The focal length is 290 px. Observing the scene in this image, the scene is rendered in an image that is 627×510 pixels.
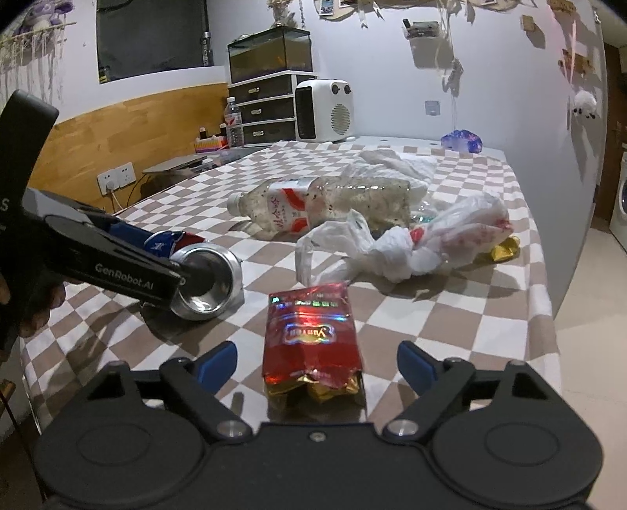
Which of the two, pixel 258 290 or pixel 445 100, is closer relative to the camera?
pixel 258 290

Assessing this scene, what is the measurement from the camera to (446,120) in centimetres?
88.8

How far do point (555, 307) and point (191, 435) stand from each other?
4.634 feet

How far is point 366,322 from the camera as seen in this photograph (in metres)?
0.206

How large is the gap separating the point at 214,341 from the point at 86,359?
0.124 m

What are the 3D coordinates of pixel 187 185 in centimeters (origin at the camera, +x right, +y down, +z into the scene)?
(-30.9, -20.3, 60.7)

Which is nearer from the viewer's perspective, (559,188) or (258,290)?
(258,290)

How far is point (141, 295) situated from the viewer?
15.2cm

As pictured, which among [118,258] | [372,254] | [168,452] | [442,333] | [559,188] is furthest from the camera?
[559,188]

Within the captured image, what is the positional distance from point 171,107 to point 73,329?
1234 millimetres

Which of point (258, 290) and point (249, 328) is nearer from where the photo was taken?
point (249, 328)

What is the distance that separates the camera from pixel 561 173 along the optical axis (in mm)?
727

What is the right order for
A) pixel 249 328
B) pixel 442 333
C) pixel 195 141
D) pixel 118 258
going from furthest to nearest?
pixel 195 141 → pixel 249 328 → pixel 442 333 → pixel 118 258

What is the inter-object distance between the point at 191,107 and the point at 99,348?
1.338 m

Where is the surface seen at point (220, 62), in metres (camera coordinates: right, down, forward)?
(-0.527, -1.117, 1.189)

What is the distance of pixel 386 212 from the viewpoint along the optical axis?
0.298 meters

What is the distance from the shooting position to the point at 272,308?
0.614ft

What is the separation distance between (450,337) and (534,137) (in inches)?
39.30

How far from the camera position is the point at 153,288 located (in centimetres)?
15.5

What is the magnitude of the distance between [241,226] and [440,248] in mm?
258

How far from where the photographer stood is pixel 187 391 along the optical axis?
0.070 m

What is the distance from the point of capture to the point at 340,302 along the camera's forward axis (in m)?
0.185

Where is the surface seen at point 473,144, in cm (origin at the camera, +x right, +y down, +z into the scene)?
(43.2, -36.0, 68.0)
